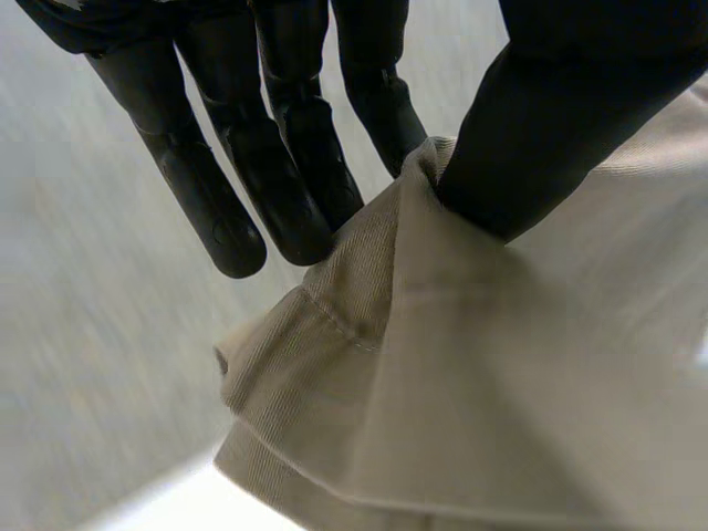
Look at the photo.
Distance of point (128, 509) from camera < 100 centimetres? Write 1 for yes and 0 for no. 1
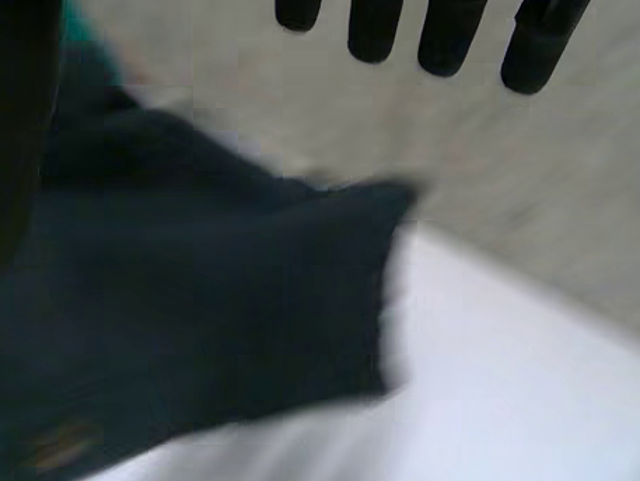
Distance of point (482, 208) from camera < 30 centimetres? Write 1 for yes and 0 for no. 0
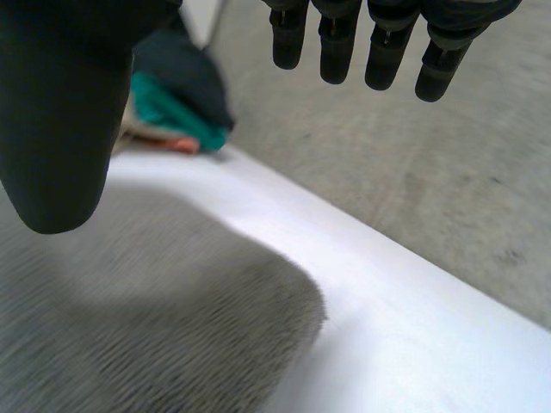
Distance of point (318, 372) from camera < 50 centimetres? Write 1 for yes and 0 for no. 1
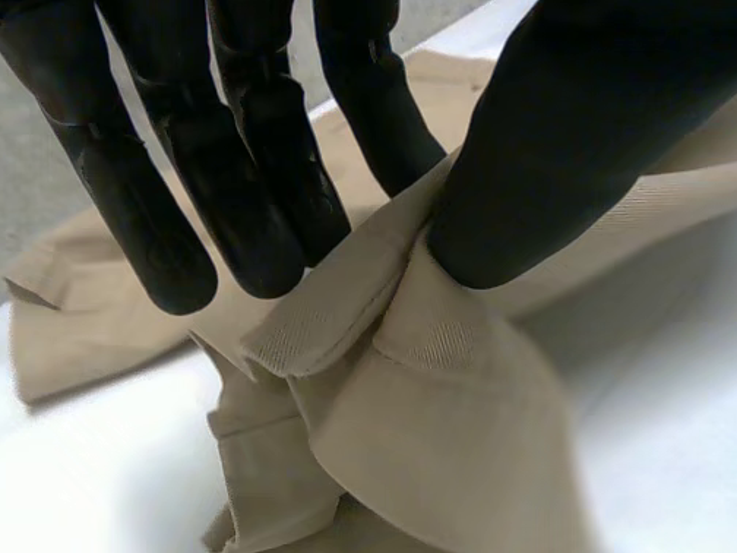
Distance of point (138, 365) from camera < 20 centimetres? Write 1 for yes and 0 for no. 0
